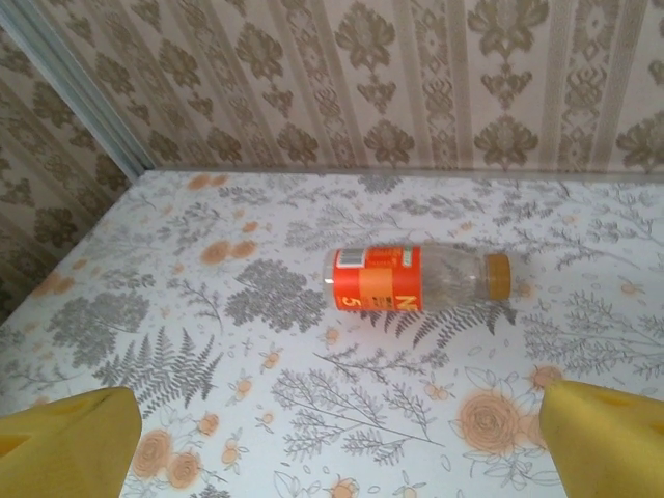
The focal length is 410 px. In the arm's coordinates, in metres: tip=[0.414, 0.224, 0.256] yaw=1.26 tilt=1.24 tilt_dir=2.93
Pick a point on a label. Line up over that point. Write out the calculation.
Label: at (377, 279)
Spot straight below the gripper: below the image
Error right in the image ≈ -0.015 m
Error up in the image ≈ 0.183 m
Image right, in the arm's axes = (cos(yaw), sin(yaw)) = (cos(1.26), sin(1.26)) = (0.306, 0.952)
Image up, in the arm's axes = (-sin(yaw), cos(yaw)) = (-0.952, 0.306)
Move = error right × image right + error up × image up = -0.015 × (0.306, 0.952) + 0.183 × (-0.952, 0.306) = (-0.179, 0.042) m
New position = tip + move = (0.414, 0.224) + (-0.179, 0.042) = (0.235, 0.266) m
Distance to move = √((-0.179)² + 0.042²) = 0.184 m
Lined up to begin with (within 0.02 m)? 0.184 ≥ 0.02, so no
